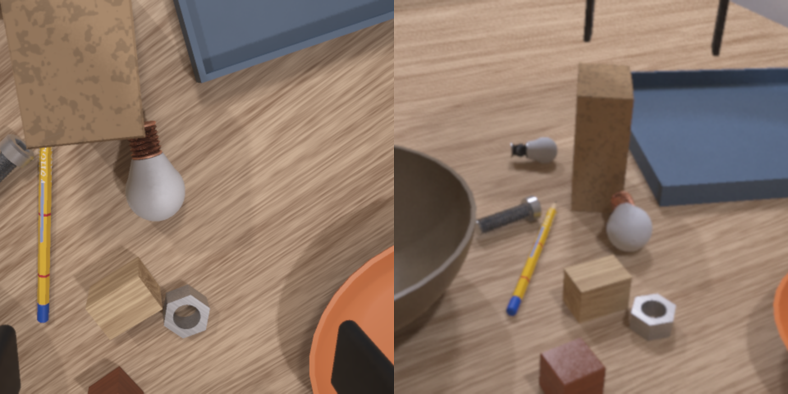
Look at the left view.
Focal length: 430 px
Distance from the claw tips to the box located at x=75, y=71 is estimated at 0.090 m.
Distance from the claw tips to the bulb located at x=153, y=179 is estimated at 0.126 m.
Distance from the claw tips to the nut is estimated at 0.173 m.
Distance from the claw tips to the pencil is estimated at 0.163 m.
